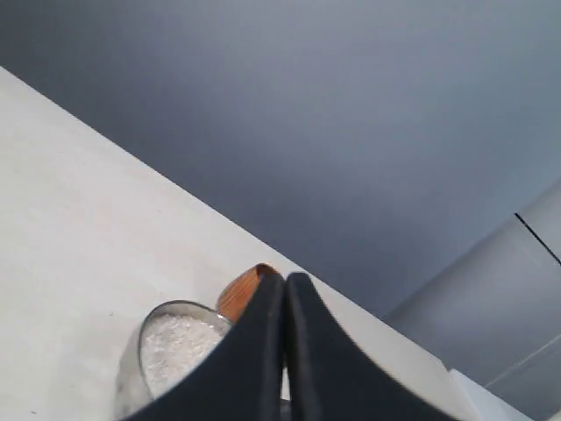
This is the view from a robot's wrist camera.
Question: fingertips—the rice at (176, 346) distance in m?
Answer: 0.28

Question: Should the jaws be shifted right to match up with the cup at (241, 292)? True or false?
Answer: false

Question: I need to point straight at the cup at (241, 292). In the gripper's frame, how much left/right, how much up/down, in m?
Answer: 0.04 left; 0.21 down

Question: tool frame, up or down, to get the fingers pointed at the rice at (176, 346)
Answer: down

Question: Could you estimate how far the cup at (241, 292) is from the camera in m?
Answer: 0.49

